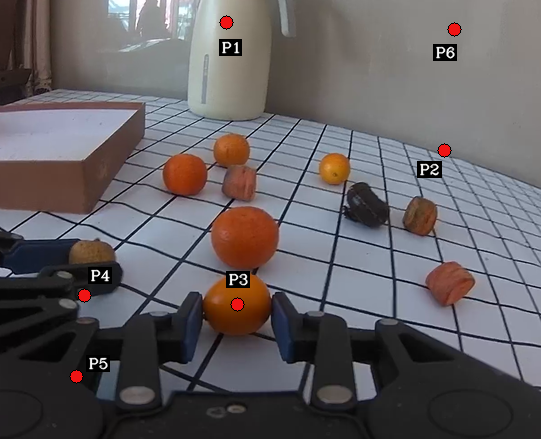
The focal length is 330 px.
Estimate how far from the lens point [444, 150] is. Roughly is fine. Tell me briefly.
Close to 0.57 metres.
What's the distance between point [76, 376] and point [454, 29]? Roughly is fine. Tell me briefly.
The distance is about 0.67 metres.
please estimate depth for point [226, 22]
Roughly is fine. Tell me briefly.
Its depth is about 0.44 metres.
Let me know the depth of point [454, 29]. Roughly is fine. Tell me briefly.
Estimated at 0.47 metres.
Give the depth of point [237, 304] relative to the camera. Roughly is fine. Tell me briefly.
Maybe 0.13 metres.
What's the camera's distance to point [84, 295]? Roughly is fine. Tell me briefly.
Roughly 0.15 metres from the viewpoint.
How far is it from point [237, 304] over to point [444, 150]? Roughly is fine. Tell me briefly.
The distance is about 0.59 metres.
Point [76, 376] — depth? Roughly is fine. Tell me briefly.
Its depth is about 0.06 metres.
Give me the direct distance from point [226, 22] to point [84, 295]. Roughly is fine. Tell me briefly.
It's about 0.45 metres.
